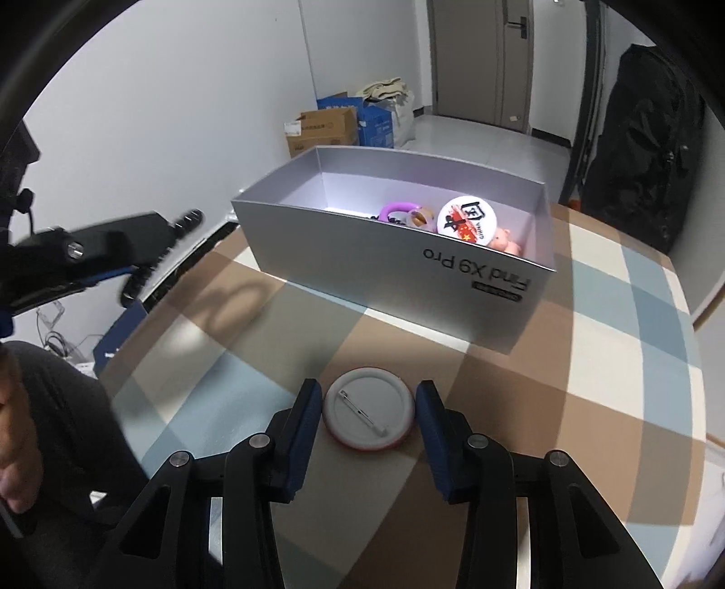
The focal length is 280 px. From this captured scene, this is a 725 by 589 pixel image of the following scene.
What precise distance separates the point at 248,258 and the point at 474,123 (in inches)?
94.26

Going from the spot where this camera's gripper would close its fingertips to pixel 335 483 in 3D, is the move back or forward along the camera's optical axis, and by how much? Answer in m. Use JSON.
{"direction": "back", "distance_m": 0.023}

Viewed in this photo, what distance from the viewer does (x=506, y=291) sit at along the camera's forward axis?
0.109 metres

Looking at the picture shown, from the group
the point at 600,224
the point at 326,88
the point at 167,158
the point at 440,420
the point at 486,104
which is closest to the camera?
the point at 440,420

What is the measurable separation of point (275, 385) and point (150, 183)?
905mm

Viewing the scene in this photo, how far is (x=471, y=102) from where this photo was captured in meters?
1.712

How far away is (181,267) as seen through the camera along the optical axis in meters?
0.810

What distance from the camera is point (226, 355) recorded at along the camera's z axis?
15.3cm

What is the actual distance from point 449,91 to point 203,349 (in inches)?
101.86

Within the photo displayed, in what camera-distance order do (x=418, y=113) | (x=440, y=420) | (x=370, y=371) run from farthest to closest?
1. (x=418, y=113)
2. (x=370, y=371)
3. (x=440, y=420)

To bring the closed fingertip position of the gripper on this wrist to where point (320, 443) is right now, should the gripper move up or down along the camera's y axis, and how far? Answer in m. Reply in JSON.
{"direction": "down", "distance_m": 0.023}

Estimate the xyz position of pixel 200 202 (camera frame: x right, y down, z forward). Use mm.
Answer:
(-600, -400, 803)

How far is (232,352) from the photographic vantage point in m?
0.154

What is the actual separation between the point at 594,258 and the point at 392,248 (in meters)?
0.195

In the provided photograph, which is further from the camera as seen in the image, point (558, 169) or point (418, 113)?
point (418, 113)

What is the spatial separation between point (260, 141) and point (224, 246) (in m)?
0.963

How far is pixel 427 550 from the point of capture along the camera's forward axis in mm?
83

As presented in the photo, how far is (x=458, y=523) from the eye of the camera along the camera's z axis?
9.0 cm

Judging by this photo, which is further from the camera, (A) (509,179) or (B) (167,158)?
(B) (167,158)

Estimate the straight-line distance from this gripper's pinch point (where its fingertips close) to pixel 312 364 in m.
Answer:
0.037

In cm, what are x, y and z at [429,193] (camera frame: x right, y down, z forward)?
(4.4, -9.0, 18.9)

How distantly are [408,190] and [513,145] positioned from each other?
1888 mm

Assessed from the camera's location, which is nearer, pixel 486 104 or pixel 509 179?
pixel 509 179

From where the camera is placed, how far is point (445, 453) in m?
0.071

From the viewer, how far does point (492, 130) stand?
1.678 metres

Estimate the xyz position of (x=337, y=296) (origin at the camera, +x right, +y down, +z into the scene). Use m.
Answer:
(-0.020, -0.011, 0.173)

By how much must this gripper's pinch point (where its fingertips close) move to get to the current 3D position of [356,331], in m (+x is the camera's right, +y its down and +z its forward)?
(-0.009, -0.027, 0.028)
